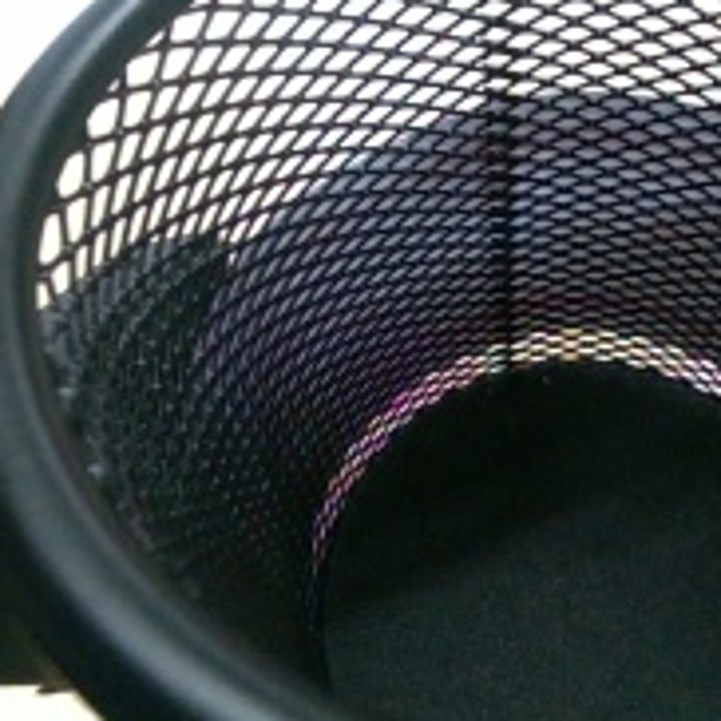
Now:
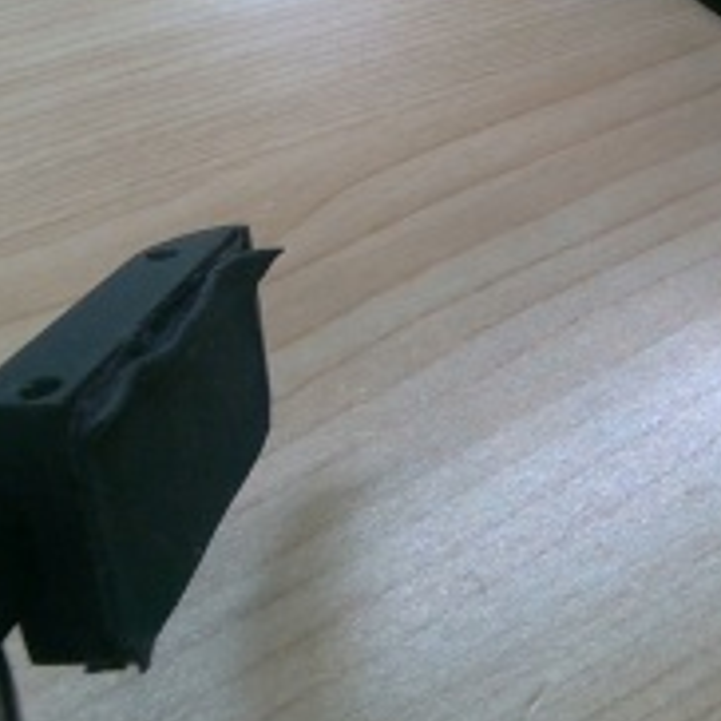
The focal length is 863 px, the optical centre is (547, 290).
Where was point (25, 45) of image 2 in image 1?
hidden
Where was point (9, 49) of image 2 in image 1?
hidden
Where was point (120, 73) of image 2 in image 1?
hidden
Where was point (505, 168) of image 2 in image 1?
out of view
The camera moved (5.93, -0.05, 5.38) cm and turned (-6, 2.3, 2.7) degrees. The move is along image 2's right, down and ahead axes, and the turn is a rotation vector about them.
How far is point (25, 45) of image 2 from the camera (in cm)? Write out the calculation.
Match in image 1: hidden, so can't triangulate
Depth ≈ 16.6 cm
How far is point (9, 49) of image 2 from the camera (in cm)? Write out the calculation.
Match in image 1: hidden, so can't triangulate
Depth ≈ 16.6 cm
